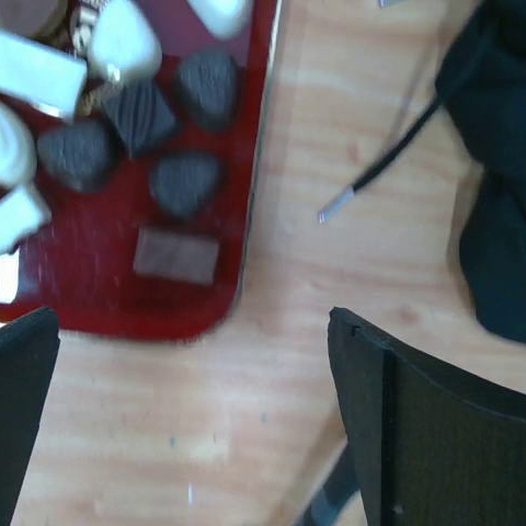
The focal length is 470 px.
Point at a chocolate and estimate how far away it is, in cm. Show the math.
Position in the image: (138, 112)
Edge pixels: (124, 87), (158, 146)
Span in the image = √((158 - 124)² + (146 - 87)²) = 68 px
Real span ≈ 2.6 cm
Distance = focal length × real span / span in the image = 470 × 2.6 / 68 = 18.0 cm
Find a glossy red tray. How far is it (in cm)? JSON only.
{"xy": [70, 274], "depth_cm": 21.0}
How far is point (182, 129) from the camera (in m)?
0.198
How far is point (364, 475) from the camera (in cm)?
11.6
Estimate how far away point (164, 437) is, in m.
0.226
